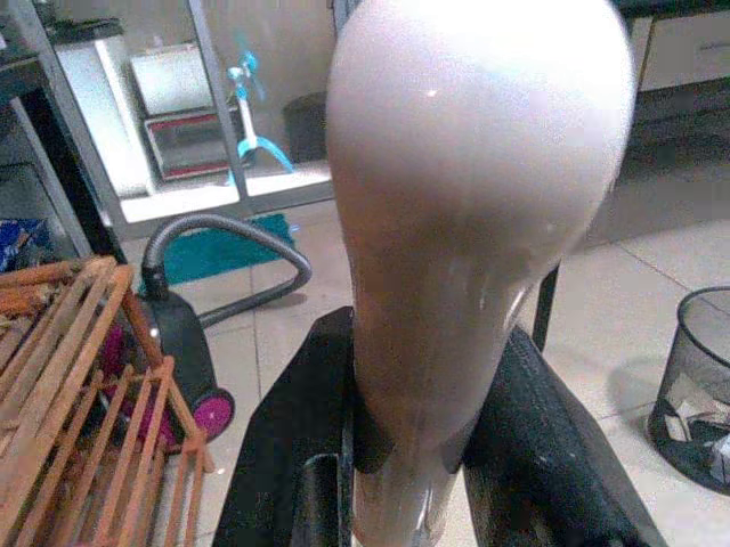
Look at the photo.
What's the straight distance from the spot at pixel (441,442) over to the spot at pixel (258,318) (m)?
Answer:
~1.126 metres.
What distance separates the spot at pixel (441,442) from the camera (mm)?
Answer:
~66 millimetres.
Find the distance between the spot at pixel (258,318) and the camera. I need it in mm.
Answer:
~1153 millimetres.
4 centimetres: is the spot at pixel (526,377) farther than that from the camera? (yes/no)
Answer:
Yes.
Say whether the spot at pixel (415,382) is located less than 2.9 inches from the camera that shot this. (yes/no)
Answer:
Yes.
